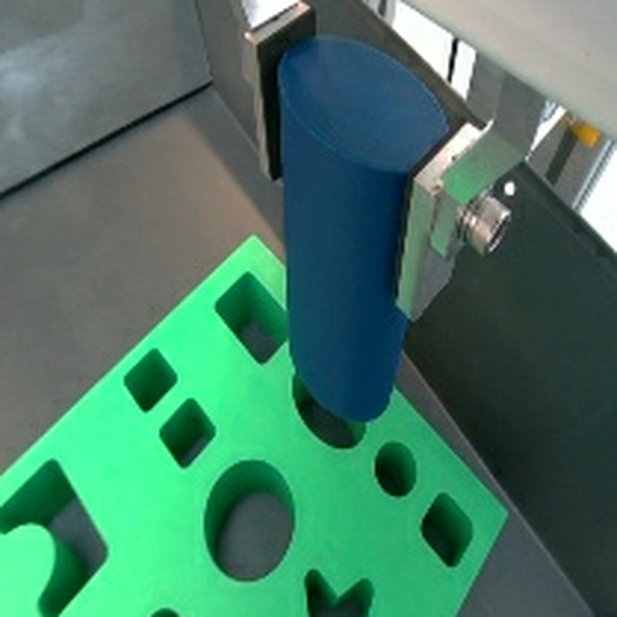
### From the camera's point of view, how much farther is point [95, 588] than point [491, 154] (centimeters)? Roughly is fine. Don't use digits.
fifteen centimetres

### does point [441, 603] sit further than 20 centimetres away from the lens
yes

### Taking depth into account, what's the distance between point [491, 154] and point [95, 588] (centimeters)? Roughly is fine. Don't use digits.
twenty-six centimetres

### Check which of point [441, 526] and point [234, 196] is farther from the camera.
point [234, 196]

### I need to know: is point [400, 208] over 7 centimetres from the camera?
yes

